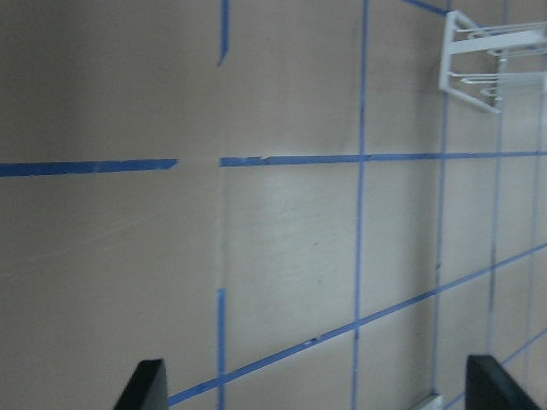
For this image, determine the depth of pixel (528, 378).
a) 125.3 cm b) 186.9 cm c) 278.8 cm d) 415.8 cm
a) 125.3 cm

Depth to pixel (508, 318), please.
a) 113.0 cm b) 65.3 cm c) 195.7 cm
a) 113.0 cm

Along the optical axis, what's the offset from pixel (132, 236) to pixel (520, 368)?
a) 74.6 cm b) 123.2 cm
a) 74.6 cm

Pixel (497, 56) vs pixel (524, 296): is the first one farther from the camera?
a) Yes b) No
b) No

